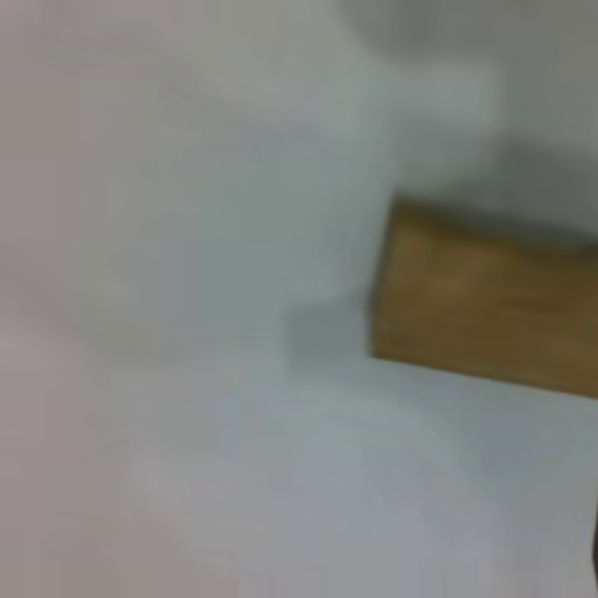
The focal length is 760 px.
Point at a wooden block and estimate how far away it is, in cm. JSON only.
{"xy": [516, 305], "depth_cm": 18.2}
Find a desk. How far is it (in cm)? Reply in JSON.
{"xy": [162, 251], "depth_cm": 20.0}
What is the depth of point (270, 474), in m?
0.226
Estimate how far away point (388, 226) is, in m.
0.200
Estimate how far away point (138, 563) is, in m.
0.236
